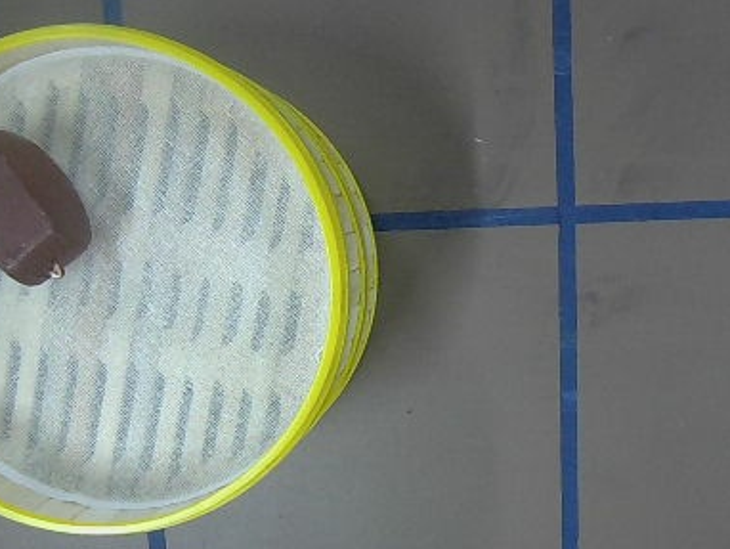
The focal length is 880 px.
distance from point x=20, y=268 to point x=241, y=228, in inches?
The 3D distance between point x=20, y=268 and point x=241, y=228 comes to 3.7 inches.
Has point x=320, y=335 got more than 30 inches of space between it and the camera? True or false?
false
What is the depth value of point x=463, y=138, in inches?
Relative to the camera, point x=463, y=138 sits at a depth of 19.1 inches.
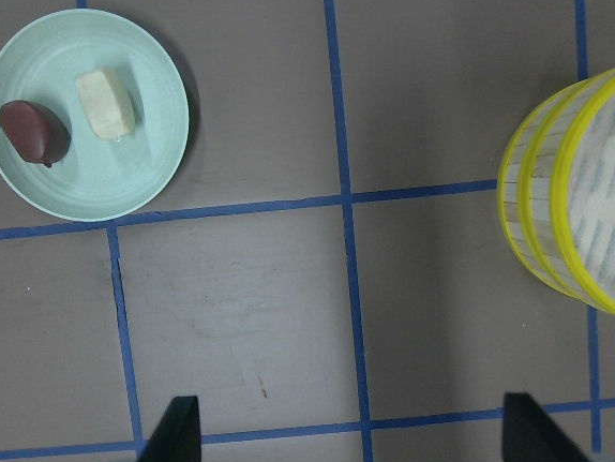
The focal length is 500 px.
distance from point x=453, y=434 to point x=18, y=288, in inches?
The 3D distance between point x=453, y=434 and point x=18, y=288 comes to 18.9 inches.
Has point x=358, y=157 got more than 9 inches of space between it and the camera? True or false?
true
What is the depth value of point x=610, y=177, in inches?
Relative to the camera, point x=610, y=177 sits at a depth of 16.0 inches.
